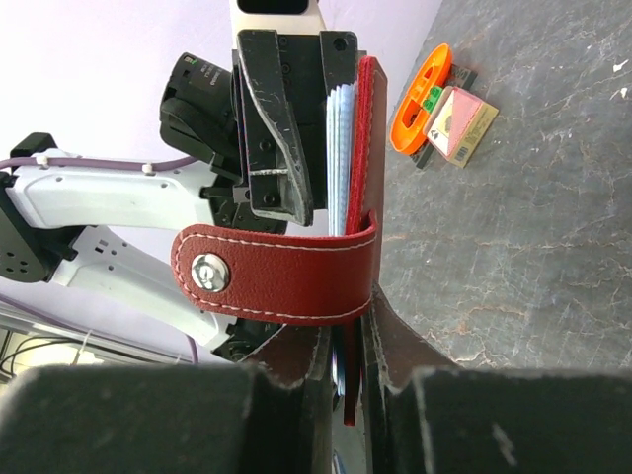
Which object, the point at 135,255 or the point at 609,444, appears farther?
the point at 135,255

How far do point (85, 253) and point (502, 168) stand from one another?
0.418 meters

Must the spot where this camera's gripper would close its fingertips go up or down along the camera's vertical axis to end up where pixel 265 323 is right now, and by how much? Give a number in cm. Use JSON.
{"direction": "down", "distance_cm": 9.6}

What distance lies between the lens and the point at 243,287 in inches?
3.65

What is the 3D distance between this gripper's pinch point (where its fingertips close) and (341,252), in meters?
0.060

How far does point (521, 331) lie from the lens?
26.7cm

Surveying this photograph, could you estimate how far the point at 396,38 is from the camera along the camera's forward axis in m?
0.781

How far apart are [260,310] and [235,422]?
0.062 meters

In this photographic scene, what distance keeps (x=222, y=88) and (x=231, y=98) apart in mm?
22

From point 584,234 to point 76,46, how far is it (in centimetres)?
79.7

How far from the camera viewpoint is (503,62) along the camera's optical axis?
0.425m

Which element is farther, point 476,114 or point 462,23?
point 462,23

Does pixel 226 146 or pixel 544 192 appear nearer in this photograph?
pixel 544 192

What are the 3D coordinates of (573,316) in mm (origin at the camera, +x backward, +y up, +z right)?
(-232, -46, 148)

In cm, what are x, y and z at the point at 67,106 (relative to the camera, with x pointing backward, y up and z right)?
(-74.9, 21.9, -41.3)

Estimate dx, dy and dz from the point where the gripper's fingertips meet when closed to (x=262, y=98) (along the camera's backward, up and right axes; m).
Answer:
(-0.073, 0.088, -0.039)

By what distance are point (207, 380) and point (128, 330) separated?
3.026 ft

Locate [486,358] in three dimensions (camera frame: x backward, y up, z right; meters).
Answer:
(-0.289, -0.086, 0.120)

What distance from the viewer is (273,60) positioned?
23.0 centimetres

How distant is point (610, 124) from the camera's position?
25.7 cm

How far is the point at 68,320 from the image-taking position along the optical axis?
0.846 metres

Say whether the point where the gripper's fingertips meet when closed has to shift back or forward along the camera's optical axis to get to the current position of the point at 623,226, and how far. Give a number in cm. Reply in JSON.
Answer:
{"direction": "forward", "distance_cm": 7.2}

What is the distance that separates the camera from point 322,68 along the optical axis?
23.9 centimetres

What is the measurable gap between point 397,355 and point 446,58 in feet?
1.682

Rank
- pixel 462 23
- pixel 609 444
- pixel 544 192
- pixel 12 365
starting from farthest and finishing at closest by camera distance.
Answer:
pixel 12 365, pixel 462 23, pixel 544 192, pixel 609 444

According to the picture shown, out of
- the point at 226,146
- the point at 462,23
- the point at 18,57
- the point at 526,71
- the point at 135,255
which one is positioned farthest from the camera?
the point at 18,57

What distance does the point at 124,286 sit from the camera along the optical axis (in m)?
0.481
